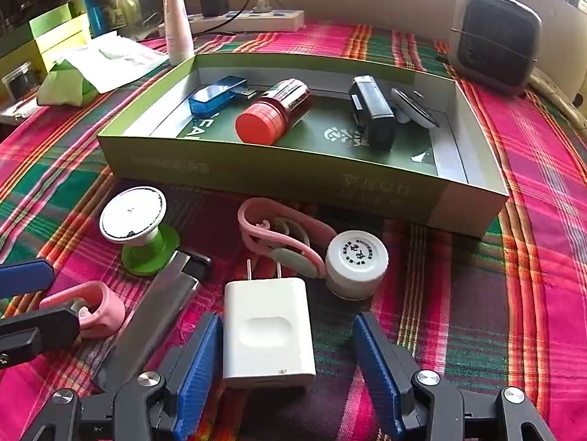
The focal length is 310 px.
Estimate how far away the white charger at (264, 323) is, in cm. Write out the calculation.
Actual size ≈ 3.1 cm
Opposite edges: (224, 324), (309, 322)
Size in pixels = √((309 − 224)² + (324 − 322)²) = 85 px
Depth = focal length × actual size ÷ size in pixels = 310 × 3.1 ÷ 85 = 11.3 cm
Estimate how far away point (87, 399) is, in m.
0.07
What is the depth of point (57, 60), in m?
0.23
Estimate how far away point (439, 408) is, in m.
0.06
